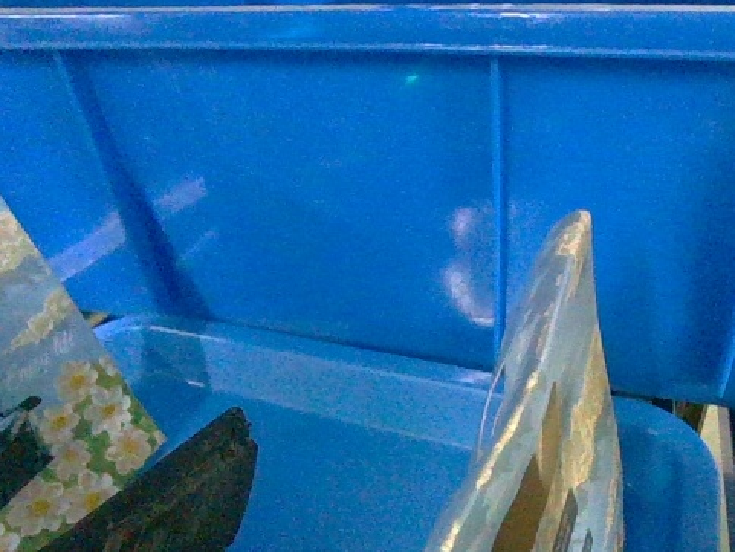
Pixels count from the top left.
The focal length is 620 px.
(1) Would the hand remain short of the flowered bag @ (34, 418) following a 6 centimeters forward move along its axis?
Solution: Yes
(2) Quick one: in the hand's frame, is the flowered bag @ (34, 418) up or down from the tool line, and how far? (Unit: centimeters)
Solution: 9.9 centimeters down
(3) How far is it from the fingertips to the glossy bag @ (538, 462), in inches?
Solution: 0.4 inches
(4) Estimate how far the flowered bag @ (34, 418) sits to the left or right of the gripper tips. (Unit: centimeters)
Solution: 17.9 centimeters left
